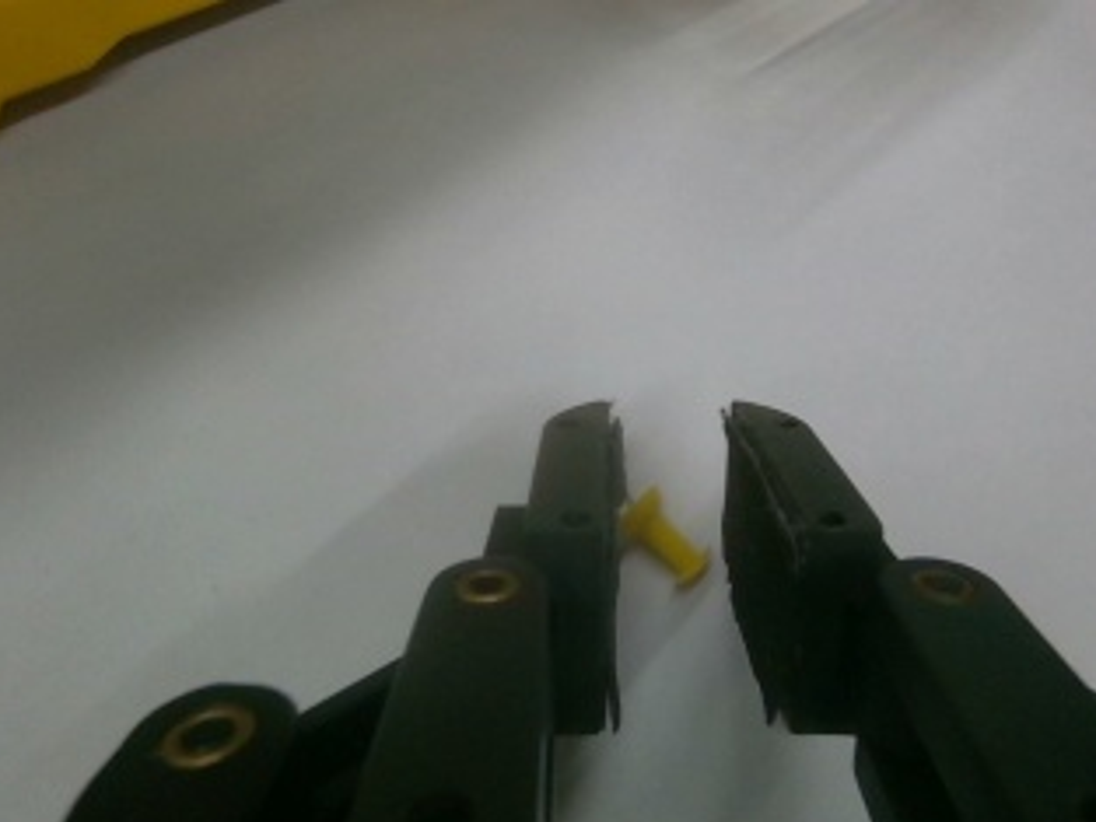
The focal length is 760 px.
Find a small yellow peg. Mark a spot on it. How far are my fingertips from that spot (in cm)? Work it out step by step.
Where the fingertips would meet: at (659, 470), depth ≈ 11.4 cm
Small yellow peg: at (663, 536), depth ≈ 11.8 cm
Forward = object depth - fingertip depth = 11.8 - 11.4 = 0.4 cm
Right of the fingertips ≈ 0.1 cm
Down from the fingertips ≈ 1.1 cm
Total distance = √(forward² + right² + down²) = √(0.4² + 0.1² + 1.1²) = 1.2 cm
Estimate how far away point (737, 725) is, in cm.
10.6
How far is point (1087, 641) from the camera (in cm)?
12.1
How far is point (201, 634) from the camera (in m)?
0.101
